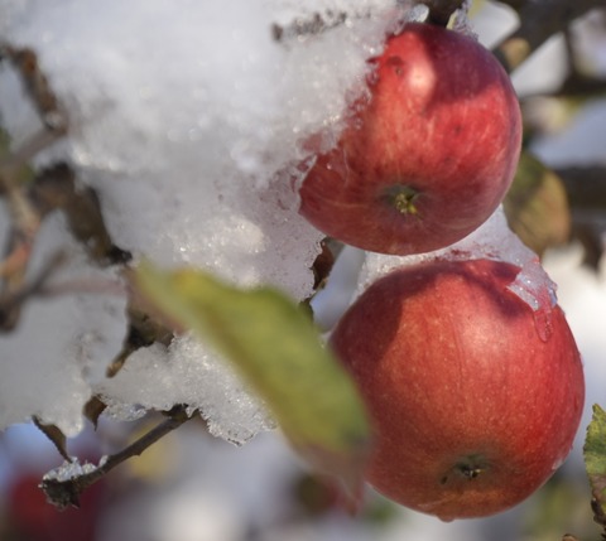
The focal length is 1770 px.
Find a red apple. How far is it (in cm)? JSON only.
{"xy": [462, 386], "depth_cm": 49.5}
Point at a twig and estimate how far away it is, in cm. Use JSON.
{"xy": [85, 479], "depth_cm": 50.3}
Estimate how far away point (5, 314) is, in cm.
39.2
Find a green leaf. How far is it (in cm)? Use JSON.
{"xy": [272, 361], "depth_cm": 35.5}
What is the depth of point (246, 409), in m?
0.493
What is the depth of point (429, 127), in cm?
44.3
